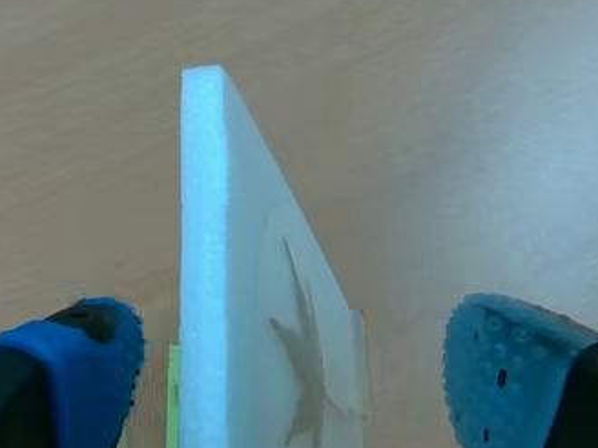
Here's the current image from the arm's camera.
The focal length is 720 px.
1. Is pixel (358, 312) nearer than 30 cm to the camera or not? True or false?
true
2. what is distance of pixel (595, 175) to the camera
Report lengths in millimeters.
166 mm
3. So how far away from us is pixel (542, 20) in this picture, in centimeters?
18.7 cm
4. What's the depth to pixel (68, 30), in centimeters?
21.5 cm
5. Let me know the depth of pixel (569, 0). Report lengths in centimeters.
18.9 cm
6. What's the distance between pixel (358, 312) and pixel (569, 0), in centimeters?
9.6 cm
